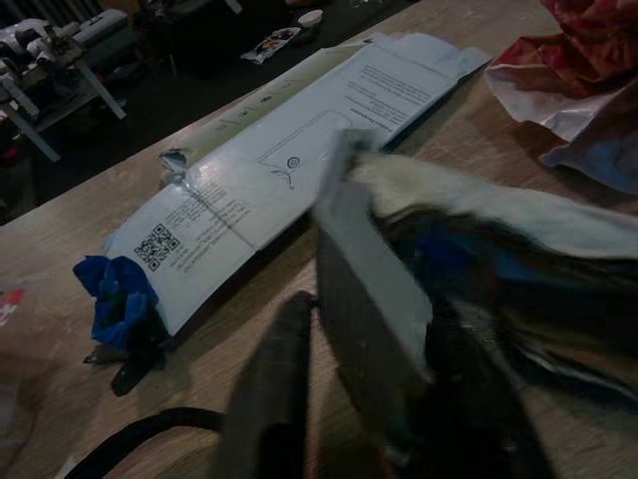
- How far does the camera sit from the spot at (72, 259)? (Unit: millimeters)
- ~245 mm
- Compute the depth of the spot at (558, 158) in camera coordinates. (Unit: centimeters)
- ~14.7 cm
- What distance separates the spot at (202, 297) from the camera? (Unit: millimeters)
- ~158 mm
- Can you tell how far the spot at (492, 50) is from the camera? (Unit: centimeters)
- ~23.5 cm
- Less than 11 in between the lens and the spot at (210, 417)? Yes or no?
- yes
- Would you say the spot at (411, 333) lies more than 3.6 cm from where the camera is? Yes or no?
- yes
